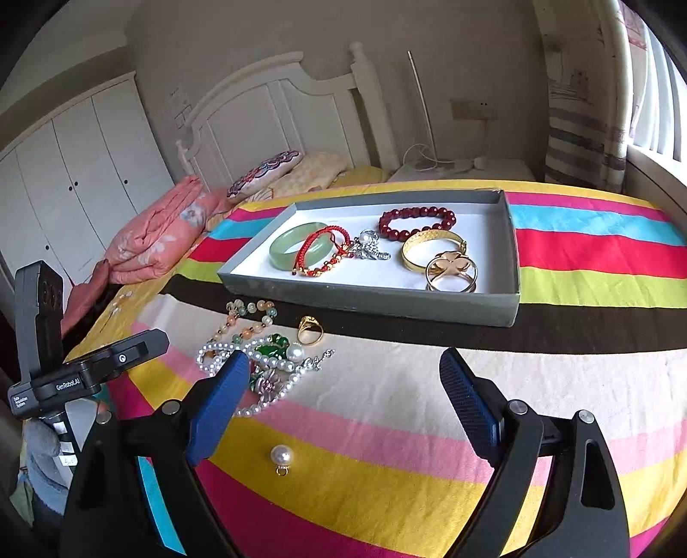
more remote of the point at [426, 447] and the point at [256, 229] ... The point at [256, 229].
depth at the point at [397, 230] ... 272 millimeters.
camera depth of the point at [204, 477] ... 126 millimeters.
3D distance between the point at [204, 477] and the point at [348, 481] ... 103 millimeters.
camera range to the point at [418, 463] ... 112 millimeters.
